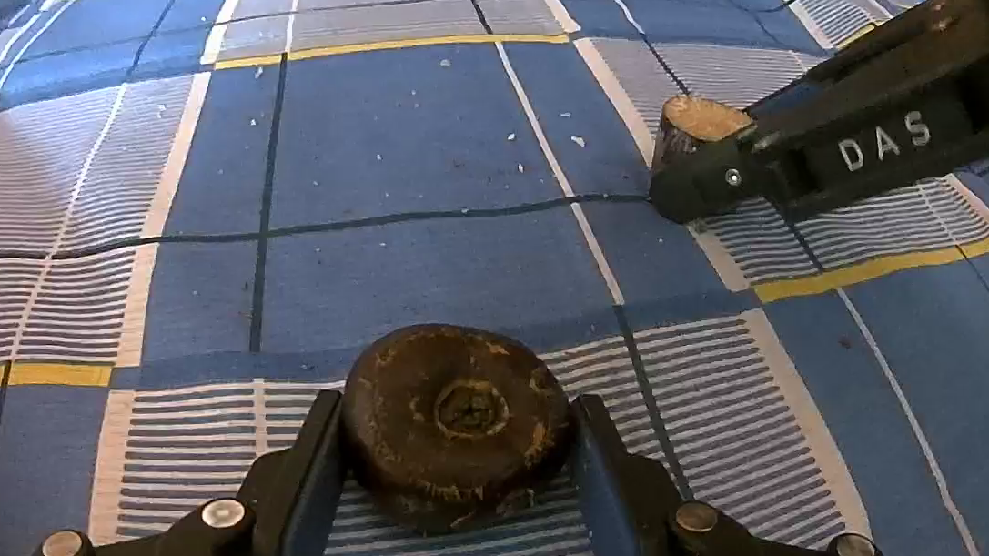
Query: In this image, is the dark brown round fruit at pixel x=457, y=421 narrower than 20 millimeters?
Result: No.
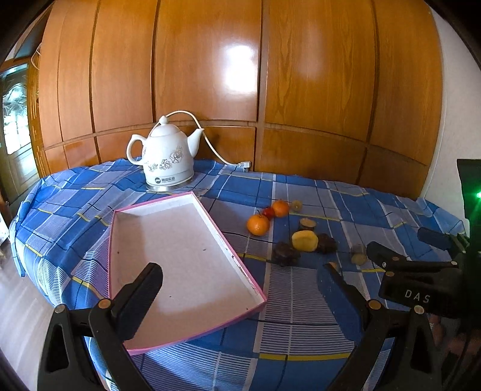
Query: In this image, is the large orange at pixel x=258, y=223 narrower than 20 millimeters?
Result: No.
